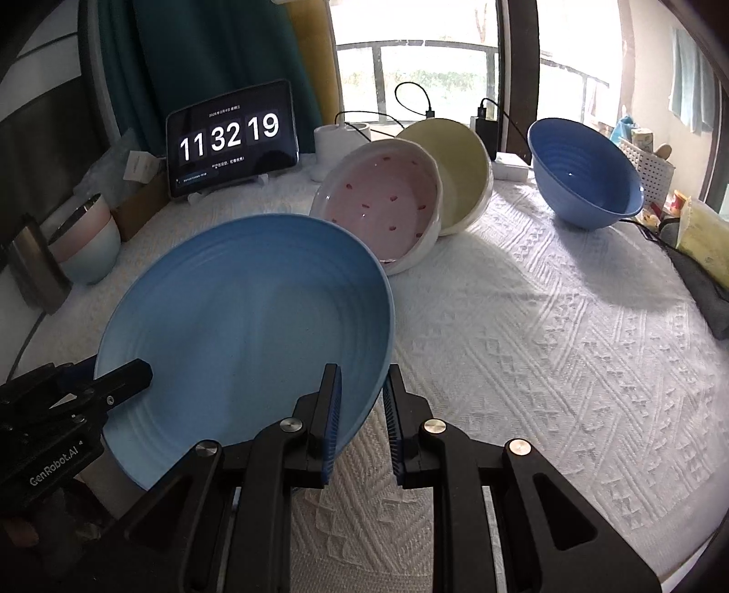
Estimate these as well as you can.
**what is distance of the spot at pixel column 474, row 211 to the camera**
20.9 cm

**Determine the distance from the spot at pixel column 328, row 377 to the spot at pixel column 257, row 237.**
12.8 cm

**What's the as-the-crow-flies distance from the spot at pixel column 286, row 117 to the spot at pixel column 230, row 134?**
10.2 cm

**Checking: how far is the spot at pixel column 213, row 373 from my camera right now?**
14.9 cm

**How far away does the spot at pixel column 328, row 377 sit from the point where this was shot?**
10.3 cm

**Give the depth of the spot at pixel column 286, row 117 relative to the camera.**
38.9 cm

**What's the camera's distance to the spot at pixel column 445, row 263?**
24.0 cm

